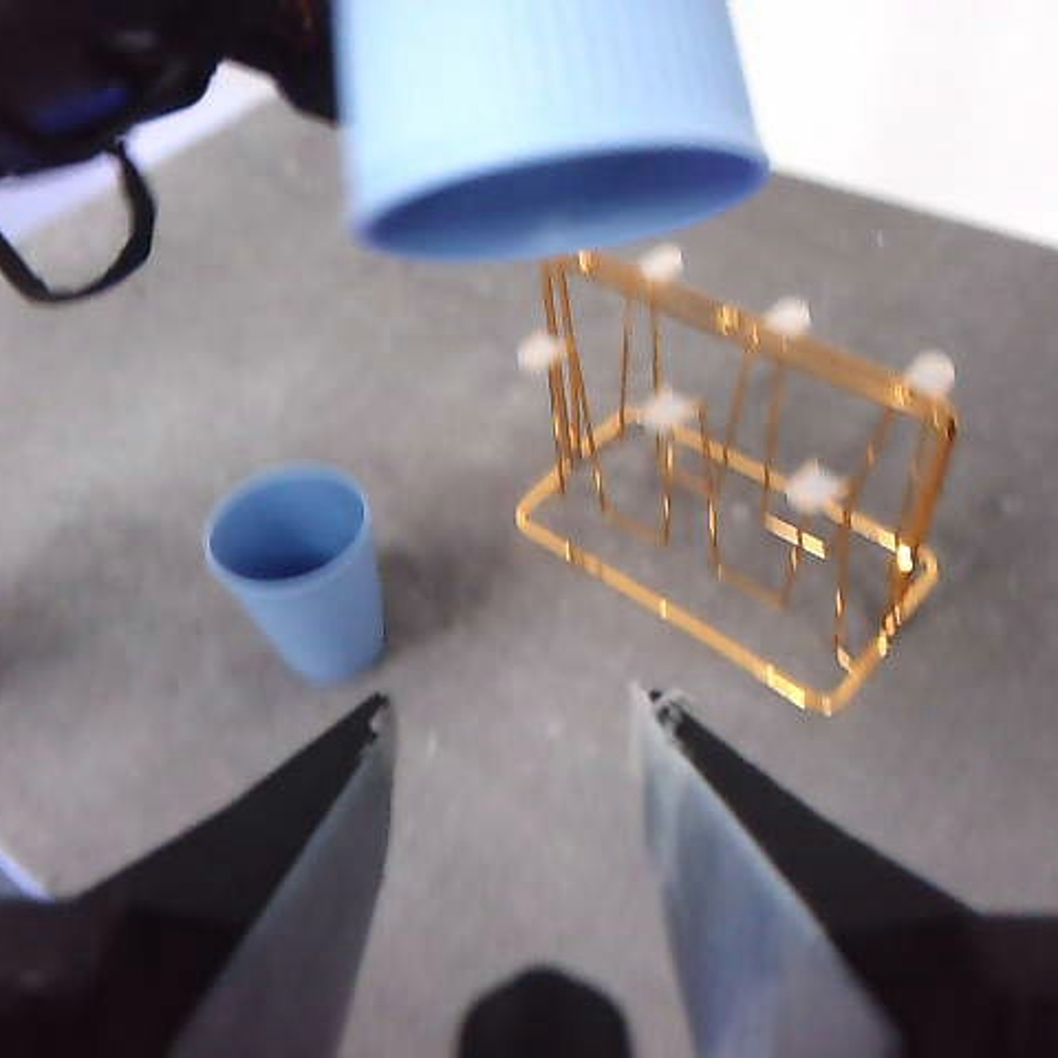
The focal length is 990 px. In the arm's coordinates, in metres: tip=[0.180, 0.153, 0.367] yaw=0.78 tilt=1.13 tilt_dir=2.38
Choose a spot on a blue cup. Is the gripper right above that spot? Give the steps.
Blue cup: at (289, 545)
Spot straight below the gripper: below the image
Gap right in the image ≈ -0.151 m
Gap up in the image ≈ 0.298 m
Image right, in the arm's axes = (cos(yaw), sin(yaw)) = (cos(0.78), sin(0.78)) = (0.711, 0.703)
Image up, in the arm's axes = (-sin(yaw), cos(yaw)) = (-0.703, 0.711)
Move = gap right × image right + gap up × image up = -0.151 × (0.711, 0.703) + 0.298 × (-0.703, 0.711) = (-0.317, 0.106) m
Goal = tip + move = (0.180, 0.153) + (-0.317, 0.106) = (-0.137, 0.259) m
Length of the move = √((-0.317)² + 0.106²) = 0.334 m
Lined up (within 0.02 m)? 0.334 ≥ 0.02, so no
